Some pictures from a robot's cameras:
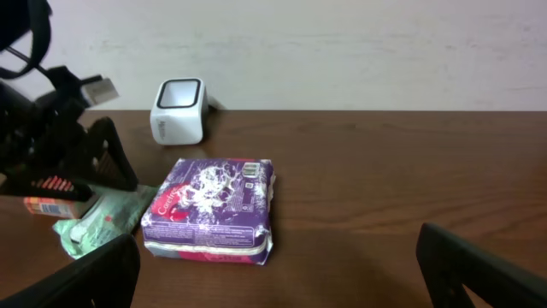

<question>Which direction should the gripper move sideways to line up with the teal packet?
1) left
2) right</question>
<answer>1</answer>
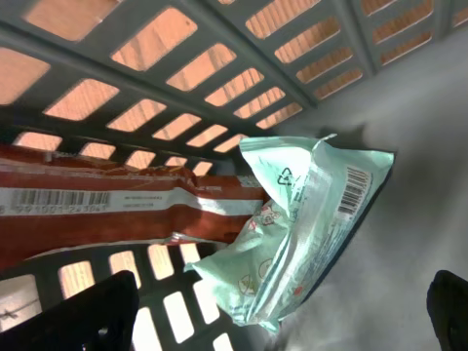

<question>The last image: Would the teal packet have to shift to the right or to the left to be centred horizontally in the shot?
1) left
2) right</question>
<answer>1</answer>
